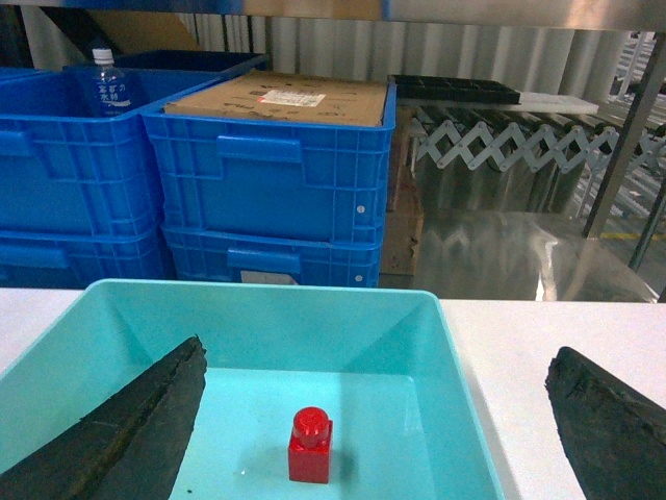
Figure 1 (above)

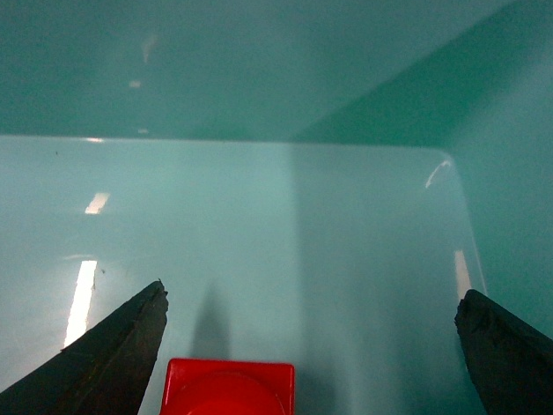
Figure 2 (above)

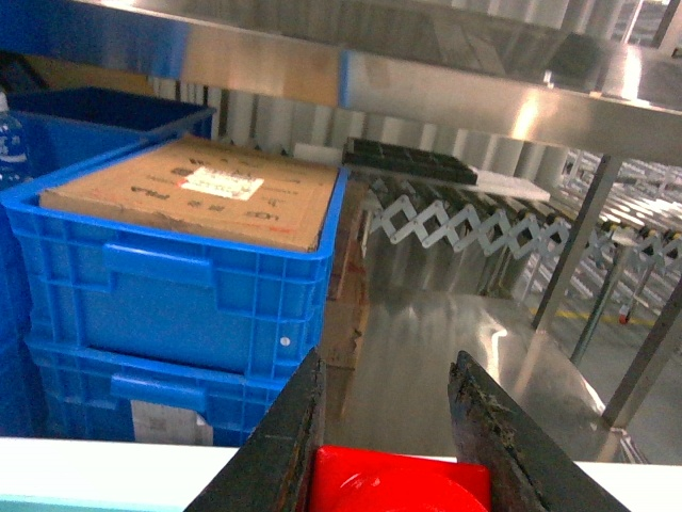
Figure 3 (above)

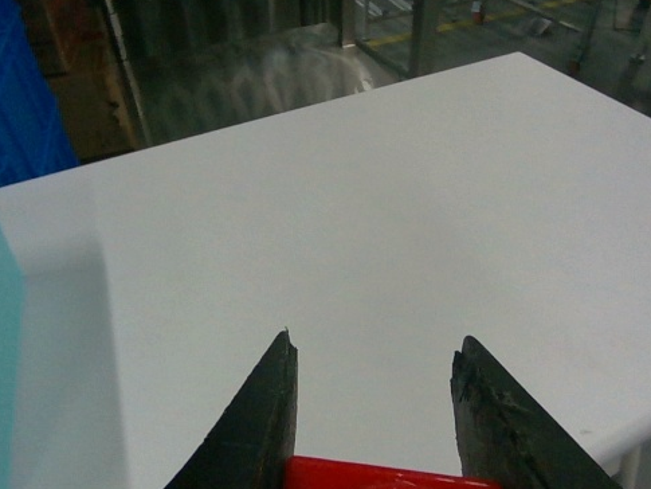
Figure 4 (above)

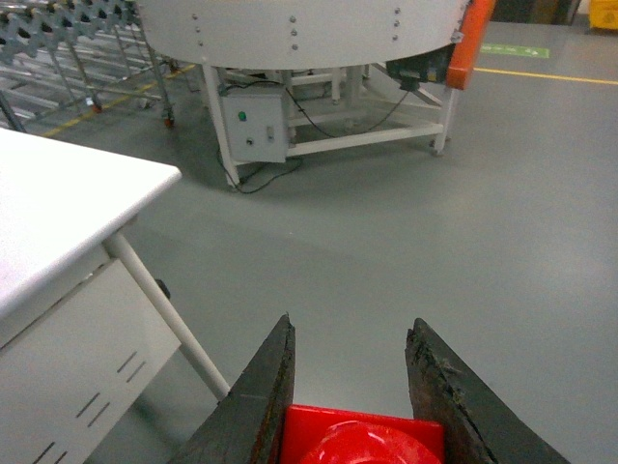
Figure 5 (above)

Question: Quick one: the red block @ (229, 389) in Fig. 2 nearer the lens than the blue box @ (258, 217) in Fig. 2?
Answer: Yes

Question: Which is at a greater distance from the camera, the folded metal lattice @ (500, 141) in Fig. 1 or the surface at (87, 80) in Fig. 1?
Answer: The folded metal lattice @ (500, 141) in Fig. 1

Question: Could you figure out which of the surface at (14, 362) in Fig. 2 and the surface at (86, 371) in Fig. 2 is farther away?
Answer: The surface at (14, 362) in Fig. 2

